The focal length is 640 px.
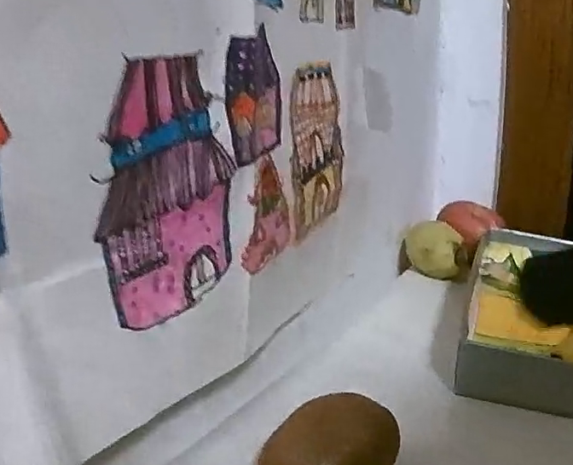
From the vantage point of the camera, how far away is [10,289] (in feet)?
0.641

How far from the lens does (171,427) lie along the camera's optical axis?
0.284m

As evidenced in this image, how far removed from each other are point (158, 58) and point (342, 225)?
0.735ft

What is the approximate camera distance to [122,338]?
24.2 cm

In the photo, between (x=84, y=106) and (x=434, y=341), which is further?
(x=434, y=341)

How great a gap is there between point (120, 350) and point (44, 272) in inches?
1.97

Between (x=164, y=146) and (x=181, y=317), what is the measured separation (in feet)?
0.247

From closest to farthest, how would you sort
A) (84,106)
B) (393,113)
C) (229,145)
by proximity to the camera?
(84,106) < (229,145) < (393,113)

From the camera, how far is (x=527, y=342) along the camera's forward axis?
0.428 metres

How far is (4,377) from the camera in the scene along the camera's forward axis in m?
0.191

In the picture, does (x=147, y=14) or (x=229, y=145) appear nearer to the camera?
(x=147, y=14)

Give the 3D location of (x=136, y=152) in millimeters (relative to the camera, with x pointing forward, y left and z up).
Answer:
(241, 57, 32)

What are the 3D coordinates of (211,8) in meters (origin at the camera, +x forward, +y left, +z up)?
(0.261, 0.030, 0.098)

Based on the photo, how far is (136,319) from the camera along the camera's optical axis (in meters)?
0.248

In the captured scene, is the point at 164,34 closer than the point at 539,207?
Yes

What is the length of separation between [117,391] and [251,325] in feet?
0.336

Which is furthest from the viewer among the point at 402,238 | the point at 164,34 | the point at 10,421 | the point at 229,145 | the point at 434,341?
the point at 402,238

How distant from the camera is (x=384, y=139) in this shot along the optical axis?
0.497 meters

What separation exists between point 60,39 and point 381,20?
31.9 centimetres

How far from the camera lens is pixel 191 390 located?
28.0 centimetres

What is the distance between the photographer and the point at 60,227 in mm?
213

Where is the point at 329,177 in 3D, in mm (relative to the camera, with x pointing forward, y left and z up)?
(398, -27, 35)

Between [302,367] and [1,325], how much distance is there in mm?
227
